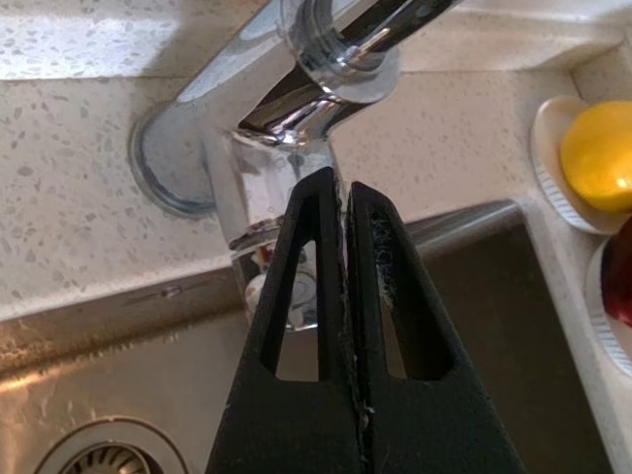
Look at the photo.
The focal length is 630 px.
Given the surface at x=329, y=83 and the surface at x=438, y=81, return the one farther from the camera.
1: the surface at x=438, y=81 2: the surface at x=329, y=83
1: the surface at x=438, y=81
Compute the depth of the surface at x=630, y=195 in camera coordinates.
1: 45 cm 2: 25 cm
1: 45 cm
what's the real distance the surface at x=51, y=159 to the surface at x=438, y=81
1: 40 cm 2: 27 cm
2: 27 cm
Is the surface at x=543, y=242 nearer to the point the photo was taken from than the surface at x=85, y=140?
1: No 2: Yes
1: No
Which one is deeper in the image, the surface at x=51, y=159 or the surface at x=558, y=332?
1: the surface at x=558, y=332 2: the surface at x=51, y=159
1: the surface at x=558, y=332
